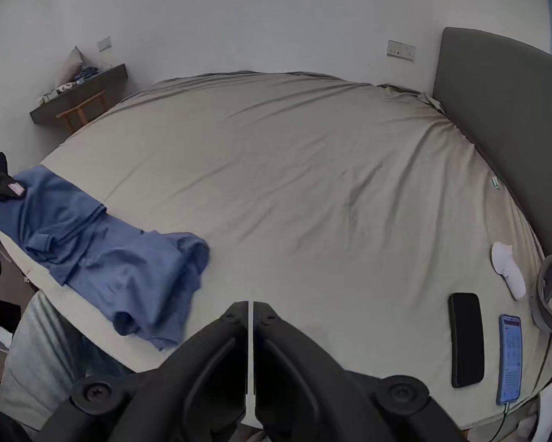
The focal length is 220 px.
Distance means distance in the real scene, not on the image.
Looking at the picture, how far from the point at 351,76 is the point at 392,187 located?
1.060 m

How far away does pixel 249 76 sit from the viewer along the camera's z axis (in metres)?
1.113

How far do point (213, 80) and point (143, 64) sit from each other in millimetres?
759

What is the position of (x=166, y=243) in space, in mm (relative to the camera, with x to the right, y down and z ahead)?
(-161, 34, 293)

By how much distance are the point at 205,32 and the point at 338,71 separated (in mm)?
883

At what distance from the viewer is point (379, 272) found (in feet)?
1.000

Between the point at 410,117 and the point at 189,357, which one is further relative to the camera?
the point at 410,117

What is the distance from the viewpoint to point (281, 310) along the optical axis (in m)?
0.273

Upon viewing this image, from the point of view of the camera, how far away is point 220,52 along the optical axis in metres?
1.100

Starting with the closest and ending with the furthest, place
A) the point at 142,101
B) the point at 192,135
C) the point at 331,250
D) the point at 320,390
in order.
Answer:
the point at 320,390, the point at 331,250, the point at 192,135, the point at 142,101

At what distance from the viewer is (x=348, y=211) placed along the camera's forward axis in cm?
38.6

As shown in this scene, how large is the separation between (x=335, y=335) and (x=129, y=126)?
99.5cm

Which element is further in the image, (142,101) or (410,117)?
(142,101)

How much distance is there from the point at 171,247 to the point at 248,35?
1.366m

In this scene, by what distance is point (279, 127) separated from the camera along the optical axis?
0.611m

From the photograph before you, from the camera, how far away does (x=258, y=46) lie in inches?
41.27

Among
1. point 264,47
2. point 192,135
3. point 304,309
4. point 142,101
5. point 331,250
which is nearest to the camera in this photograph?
point 304,309

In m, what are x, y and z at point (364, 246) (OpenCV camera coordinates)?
(0.145, 0.041, 0.337)

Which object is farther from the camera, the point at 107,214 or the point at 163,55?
the point at 163,55

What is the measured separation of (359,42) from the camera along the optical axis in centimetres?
91.8

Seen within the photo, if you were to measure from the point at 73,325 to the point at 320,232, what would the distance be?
450 mm

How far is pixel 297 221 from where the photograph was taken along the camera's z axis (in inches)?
14.63

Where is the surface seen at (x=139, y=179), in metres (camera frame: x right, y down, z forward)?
(-0.338, -0.102, 0.460)
